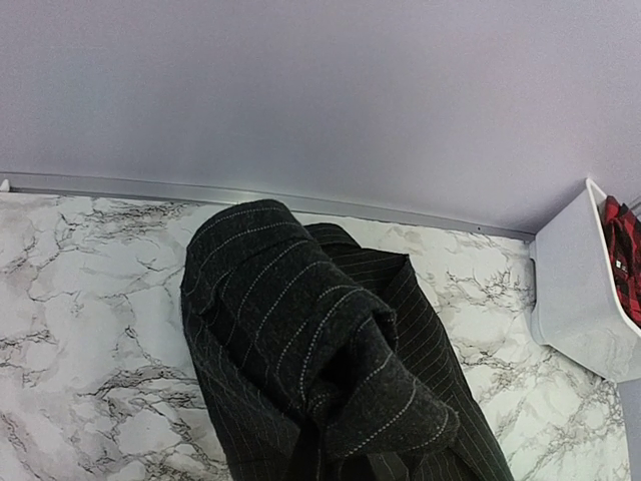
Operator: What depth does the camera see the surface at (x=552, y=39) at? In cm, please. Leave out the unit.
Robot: 23.2
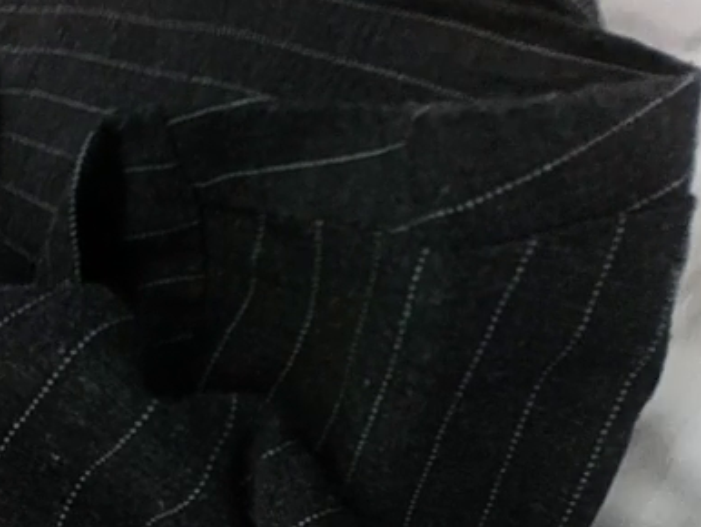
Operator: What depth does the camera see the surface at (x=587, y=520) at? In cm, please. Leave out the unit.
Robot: 8.5
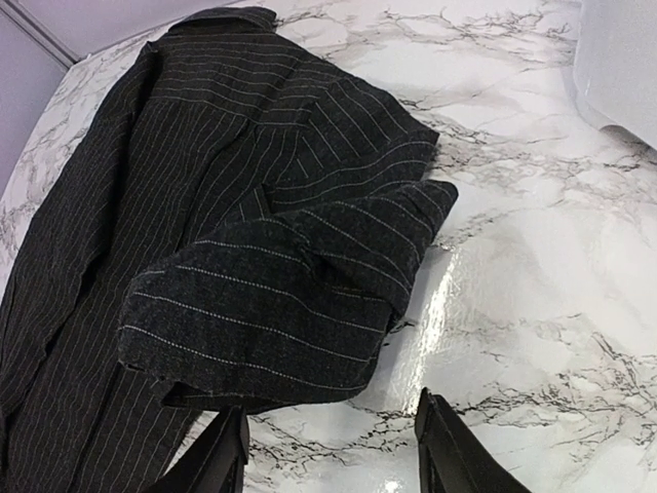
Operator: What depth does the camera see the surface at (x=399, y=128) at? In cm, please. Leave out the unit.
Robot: 22.2
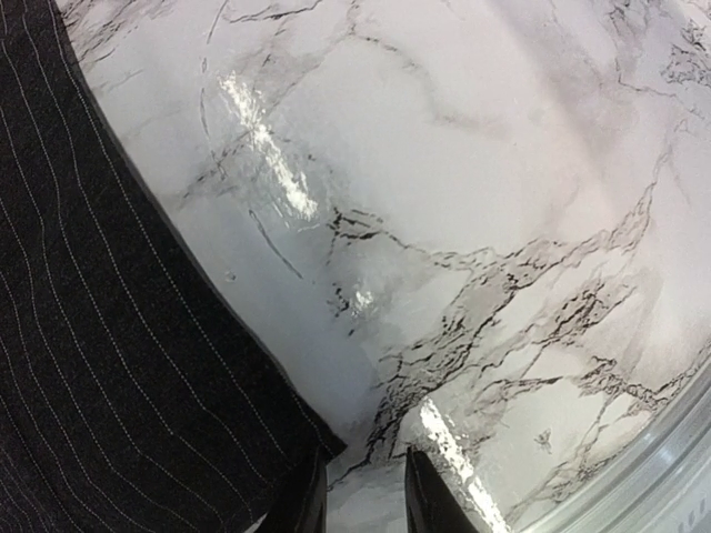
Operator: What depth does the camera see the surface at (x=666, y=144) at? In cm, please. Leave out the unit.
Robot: 10.8
